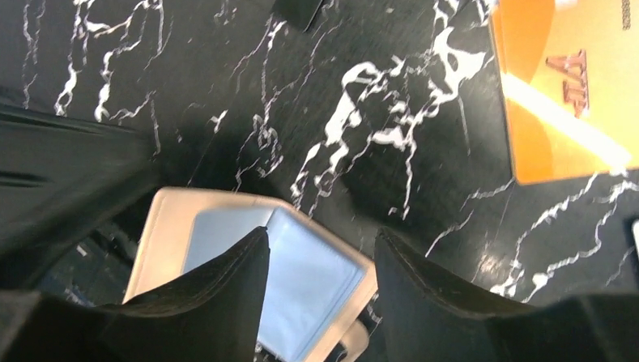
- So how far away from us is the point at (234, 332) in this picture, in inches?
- around 3.5 inches
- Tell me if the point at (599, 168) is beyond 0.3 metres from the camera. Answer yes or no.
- no
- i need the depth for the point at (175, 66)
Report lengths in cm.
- around 23.8 centimetres
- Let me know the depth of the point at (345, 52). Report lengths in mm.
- around 198 millimetres
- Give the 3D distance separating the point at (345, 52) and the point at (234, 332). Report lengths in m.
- around 0.160 metres
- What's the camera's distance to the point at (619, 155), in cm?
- around 16.0 centimetres
